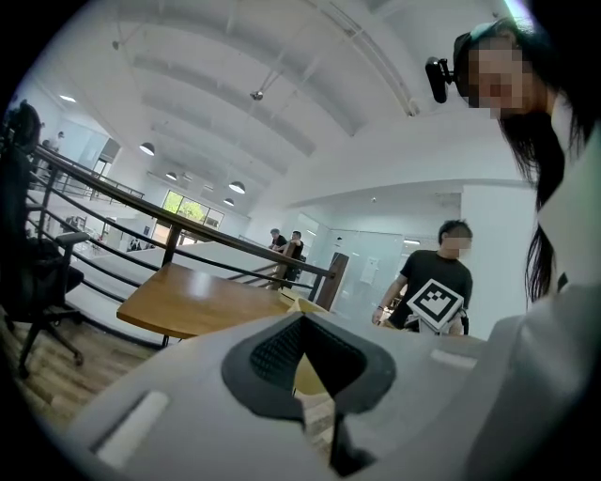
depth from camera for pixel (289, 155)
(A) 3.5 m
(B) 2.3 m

A

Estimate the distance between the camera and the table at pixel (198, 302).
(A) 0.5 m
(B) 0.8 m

A

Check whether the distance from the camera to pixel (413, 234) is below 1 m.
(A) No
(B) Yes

A

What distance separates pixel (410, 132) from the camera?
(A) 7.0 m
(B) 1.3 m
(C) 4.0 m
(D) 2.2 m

B

